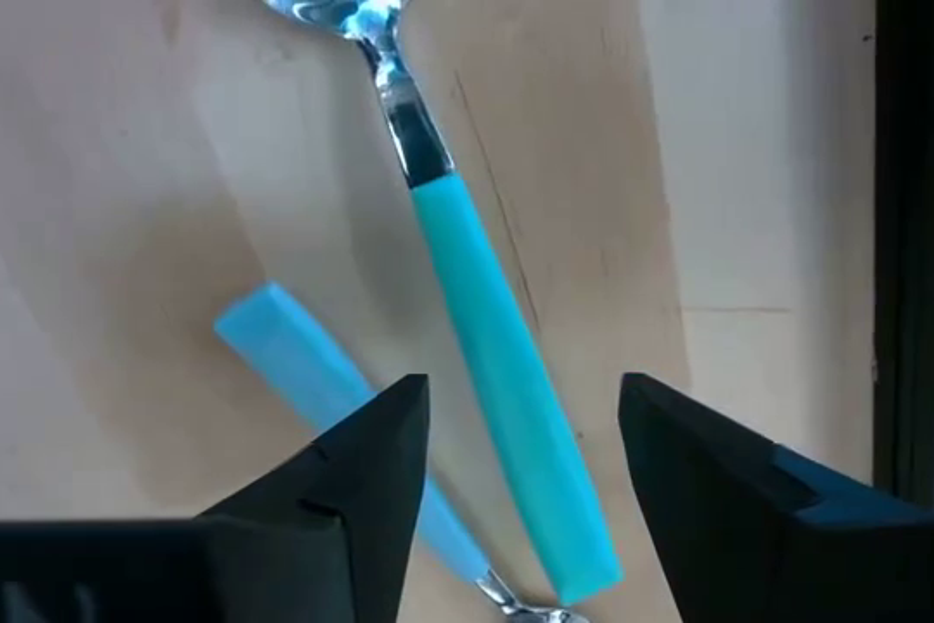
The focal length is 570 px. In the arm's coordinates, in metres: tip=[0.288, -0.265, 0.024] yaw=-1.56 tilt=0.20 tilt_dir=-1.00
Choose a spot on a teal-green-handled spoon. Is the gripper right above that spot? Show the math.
Teal-green-handled spoon: at (497, 374)
Where the gripper would land: (520, 372)
Offset right in the image ≈ -0.005 m
Offset up in the image ≈ 0.000 m
Image right, in the arm's axes = (cos(yaw), sin(yaw)) = (cos(-1.56), sin(-1.56)) = (0.011, -1.000)
Image up, in the arm's axes = (-sin(yaw), cos(yaw)) = (1.000, 0.011)
Move = offset right · image right + offset up · image up = -0.005 · (0.011, -1.000) + 0.000 · (1.000, 0.011) = (0.000, 0.005) m
New position = tip + move = (0.288, -0.265) + (0.000, 0.005) = (0.288, -0.260) m
Distance to move = √(0.000² + 0.005²) = 0.005 m
Lined up (within 0.02 m)? 0.005 < 0.02, so yes
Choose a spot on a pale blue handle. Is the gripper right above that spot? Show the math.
Pale blue handle: at (308, 374)
Where the gripper would land: (520, 372)
Offset right in the image ≈ -0.046 m
Offset up in the image ≈ 0.000 m
Image right, in the arm's axes = (cos(yaw), sin(yaw)) = (cos(-1.56), sin(-1.56)) = (0.011, -1.000)
Image up, in the arm's axes = (-sin(yaw), cos(yaw)) = (1.000, 0.011)
Move = offset right · image right + offset up · image up = -0.046 · (0.011, -1.000) + 0.000 · (1.000, 0.011) = (-0.001, 0.046) m
New position = tip + move = (0.288, -0.265) + (-0.001, 0.046) = (0.287, -0.219) m
Distance to move = √((-0.001)² + 0.046²) = 0.046 m
Lined up (within 0.02 m)? 0.046 ≥ 0.02, so no
